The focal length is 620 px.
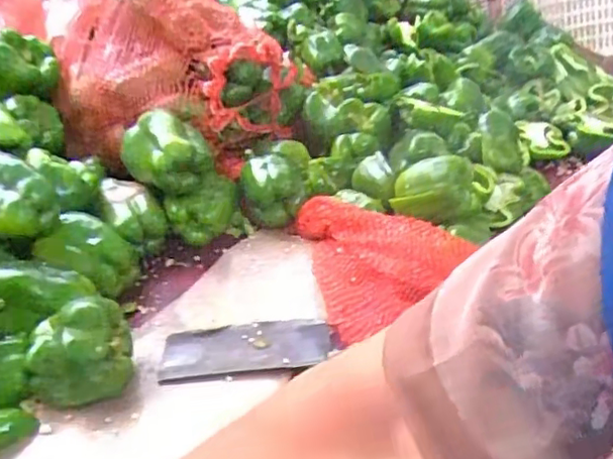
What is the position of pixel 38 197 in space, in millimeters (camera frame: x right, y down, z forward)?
(-273, -33, 643)

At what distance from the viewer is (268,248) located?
778mm

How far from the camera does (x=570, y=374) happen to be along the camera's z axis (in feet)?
0.749

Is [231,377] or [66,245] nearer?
[231,377]

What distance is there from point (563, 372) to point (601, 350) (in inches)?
0.64

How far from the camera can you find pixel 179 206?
760 millimetres

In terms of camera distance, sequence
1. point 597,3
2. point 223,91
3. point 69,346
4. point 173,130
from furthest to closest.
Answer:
1. point 597,3
2. point 223,91
3. point 173,130
4. point 69,346

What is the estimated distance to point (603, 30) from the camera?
62.98 inches

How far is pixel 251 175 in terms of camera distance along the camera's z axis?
31.58 inches

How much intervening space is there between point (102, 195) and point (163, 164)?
9.1 centimetres

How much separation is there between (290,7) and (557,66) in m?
0.520

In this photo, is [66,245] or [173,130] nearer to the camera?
[66,245]

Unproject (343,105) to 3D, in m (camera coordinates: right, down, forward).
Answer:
(0.056, -0.186, 0.925)

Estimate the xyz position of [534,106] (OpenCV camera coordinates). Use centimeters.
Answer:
(40.4, -21.8, 107.8)

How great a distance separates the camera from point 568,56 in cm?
114.3

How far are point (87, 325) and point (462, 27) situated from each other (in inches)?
41.86

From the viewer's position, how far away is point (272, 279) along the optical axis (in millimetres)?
726

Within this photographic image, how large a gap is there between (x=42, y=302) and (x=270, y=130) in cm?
44.6

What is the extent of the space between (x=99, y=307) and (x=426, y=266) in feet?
1.051

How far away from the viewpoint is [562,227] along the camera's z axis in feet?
0.755

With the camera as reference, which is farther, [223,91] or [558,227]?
[223,91]

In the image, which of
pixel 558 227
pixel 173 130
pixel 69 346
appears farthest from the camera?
pixel 173 130

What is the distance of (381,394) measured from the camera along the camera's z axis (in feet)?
0.917
